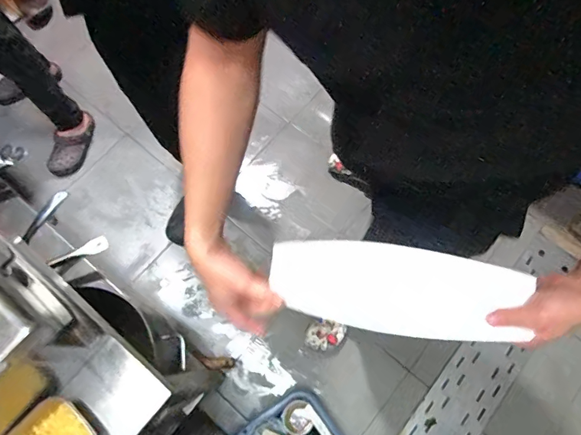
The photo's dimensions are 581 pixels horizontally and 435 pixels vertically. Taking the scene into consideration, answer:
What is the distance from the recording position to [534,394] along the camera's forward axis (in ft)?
3.82

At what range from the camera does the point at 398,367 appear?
3.896 feet

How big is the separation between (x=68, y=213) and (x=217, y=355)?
0.61 meters

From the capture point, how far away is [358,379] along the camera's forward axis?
1175mm

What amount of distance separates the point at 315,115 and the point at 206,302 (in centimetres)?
68.7

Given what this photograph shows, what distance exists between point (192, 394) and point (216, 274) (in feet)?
2.06

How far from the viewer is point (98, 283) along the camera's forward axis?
3.450ft

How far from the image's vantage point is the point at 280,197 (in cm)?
134.8

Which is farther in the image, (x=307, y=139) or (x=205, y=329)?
(x=307, y=139)

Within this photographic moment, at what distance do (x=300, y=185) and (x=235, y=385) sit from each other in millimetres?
624

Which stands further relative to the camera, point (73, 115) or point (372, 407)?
point (73, 115)

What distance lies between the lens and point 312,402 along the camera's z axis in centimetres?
103.5

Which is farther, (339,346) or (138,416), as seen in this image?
(339,346)

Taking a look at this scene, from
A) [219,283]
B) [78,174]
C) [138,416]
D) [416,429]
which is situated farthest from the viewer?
[78,174]

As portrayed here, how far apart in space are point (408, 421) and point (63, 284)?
3.058ft

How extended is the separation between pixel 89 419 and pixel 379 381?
0.78 metres

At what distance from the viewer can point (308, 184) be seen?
137.1 cm

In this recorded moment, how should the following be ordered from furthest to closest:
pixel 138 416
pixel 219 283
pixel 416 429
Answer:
pixel 416 429
pixel 138 416
pixel 219 283

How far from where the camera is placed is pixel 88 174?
131.7 centimetres

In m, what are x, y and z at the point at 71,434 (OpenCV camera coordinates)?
(-0.312, 0.310, 0.604)

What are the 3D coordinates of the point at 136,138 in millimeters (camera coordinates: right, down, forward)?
(-489, -253, 1349)

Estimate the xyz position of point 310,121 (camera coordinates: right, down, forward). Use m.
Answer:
(0.065, -0.316, 1.388)

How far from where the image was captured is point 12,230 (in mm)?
1188
